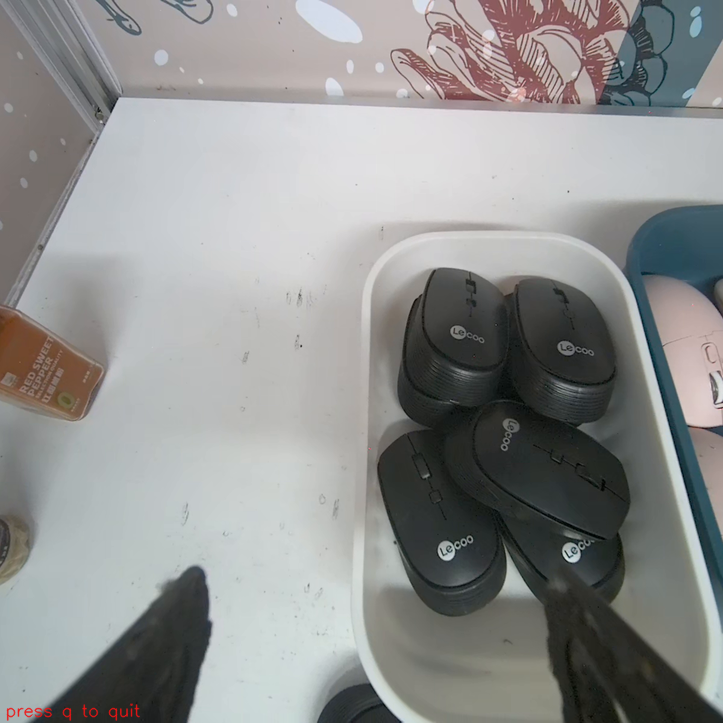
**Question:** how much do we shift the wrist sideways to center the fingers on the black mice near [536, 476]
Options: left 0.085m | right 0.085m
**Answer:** right 0.085m

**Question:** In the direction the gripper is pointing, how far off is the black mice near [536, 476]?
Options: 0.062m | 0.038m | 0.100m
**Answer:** 0.100m

